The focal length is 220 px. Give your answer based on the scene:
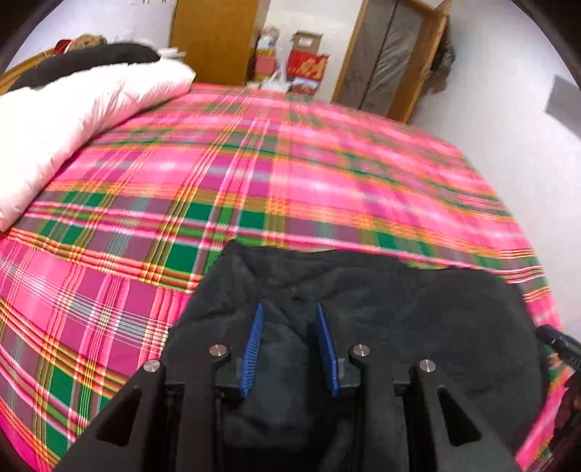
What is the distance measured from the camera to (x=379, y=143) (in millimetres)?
619

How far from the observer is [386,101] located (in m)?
2.233

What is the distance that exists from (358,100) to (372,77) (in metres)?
0.380

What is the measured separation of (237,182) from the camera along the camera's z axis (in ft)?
1.093

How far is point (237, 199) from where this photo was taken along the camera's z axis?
0.309 metres

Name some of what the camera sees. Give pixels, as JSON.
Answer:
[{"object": "black quilted jacket", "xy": [399, 312]}, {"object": "white duvet", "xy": [73, 120]}, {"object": "wooden wardrobe", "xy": [214, 40]}, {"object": "door", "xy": [389, 62]}, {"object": "white wall", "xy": [508, 120]}]

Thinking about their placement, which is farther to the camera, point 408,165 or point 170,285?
point 408,165

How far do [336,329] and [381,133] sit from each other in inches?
33.35

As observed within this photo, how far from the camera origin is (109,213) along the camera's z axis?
24.6 centimetres

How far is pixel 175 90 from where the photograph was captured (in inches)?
23.44

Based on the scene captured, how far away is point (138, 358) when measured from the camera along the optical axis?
0.155 m

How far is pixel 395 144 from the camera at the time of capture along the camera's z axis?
655 mm

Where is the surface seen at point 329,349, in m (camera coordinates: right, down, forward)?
(0.016, 0.038, 0.078)

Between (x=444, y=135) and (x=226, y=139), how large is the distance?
82.49 inches

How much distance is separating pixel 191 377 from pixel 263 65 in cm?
243.2

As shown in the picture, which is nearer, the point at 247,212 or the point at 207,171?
the point at 247,212

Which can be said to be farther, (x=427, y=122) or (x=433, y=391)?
(x=427, y=122)

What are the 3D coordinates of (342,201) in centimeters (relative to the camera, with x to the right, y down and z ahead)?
(9.2, -8.0, 35.6)
